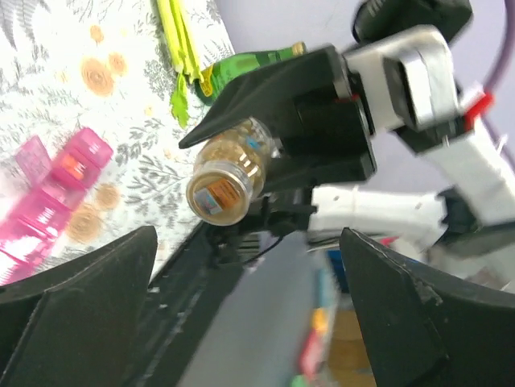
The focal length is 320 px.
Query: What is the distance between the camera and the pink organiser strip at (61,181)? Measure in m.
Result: 0.293 metres
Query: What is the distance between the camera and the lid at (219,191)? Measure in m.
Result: 0.189 metres
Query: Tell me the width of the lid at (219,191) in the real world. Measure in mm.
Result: 39 millimetres
